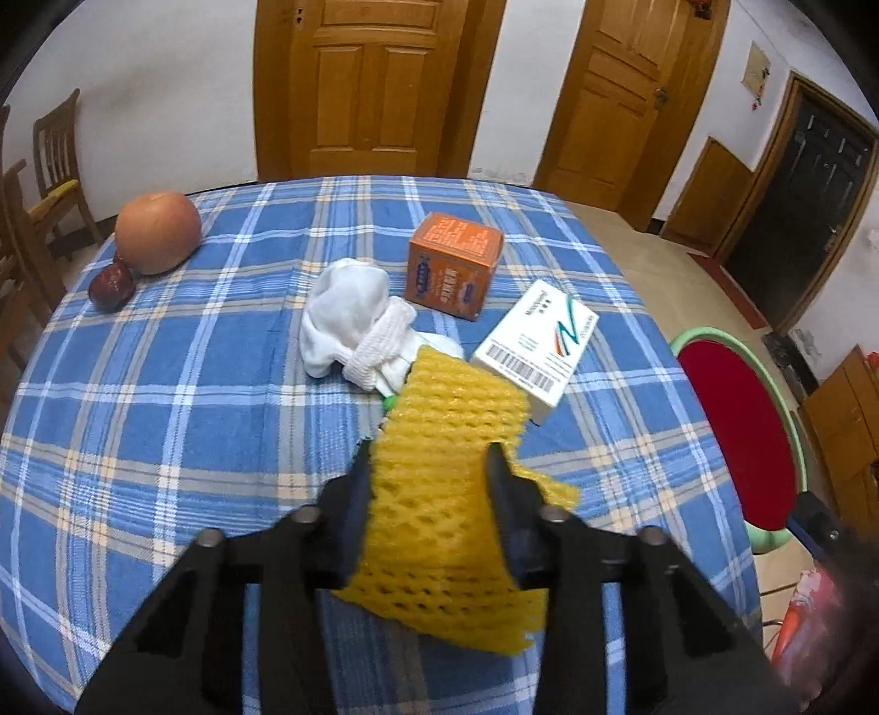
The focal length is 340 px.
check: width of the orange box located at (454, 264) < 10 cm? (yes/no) Yes
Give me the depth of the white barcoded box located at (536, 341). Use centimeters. 17.7 cm
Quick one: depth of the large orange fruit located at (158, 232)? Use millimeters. 168 mm
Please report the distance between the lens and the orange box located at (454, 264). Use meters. 0.179 m
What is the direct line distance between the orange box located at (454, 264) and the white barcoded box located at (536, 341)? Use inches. 2.4 in
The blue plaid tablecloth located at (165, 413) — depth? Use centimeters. 13.6 cm
